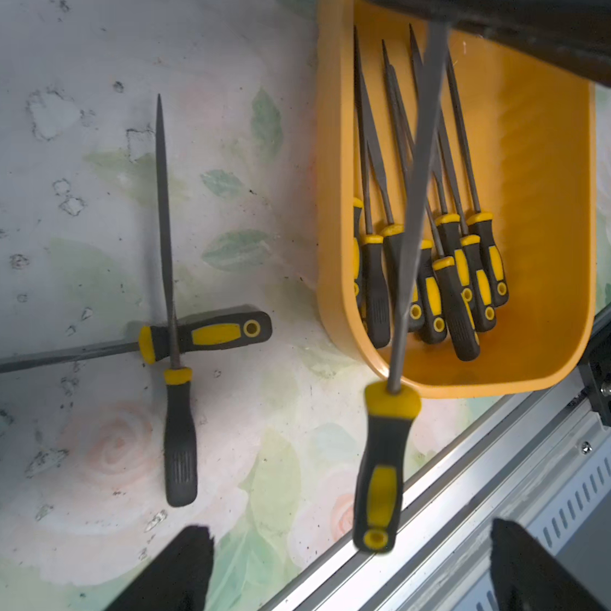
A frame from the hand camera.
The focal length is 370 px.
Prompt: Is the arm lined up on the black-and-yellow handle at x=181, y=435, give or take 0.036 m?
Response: No.

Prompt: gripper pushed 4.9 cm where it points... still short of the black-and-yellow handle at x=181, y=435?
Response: Yes.

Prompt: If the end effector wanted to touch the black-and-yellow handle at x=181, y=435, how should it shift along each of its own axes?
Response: 0.077 m left; 0.033 m down; 0.063 m forward.

